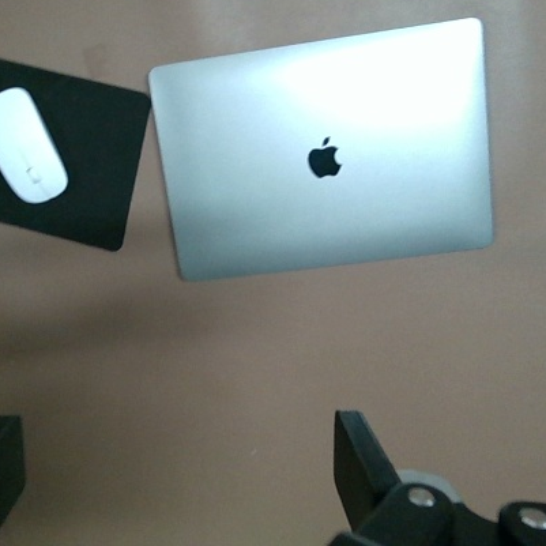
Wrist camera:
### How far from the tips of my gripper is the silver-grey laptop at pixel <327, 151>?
375 mm.

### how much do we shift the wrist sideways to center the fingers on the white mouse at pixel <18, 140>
Left 178 mm.

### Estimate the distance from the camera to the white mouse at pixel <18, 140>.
503 mm.

